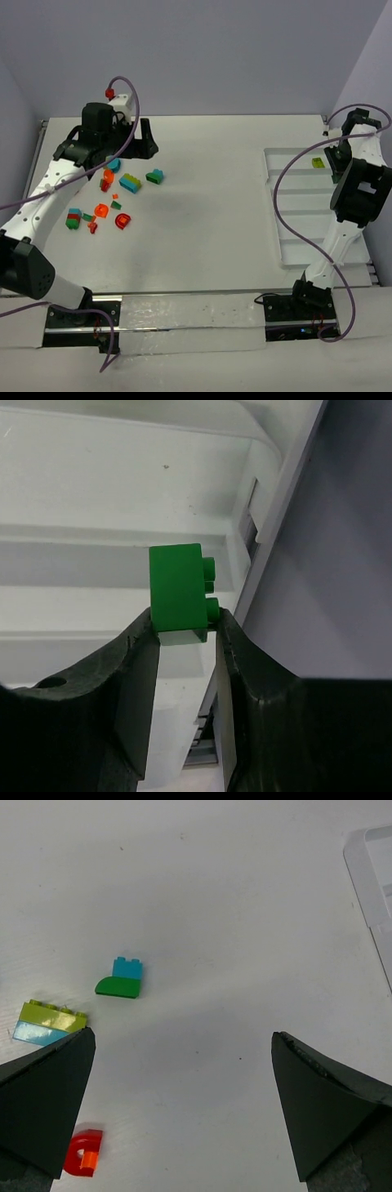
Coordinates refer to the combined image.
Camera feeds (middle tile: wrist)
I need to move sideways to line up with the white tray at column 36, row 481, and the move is 6.7 cm to the left.
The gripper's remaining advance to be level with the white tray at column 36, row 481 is 4.9 cm.
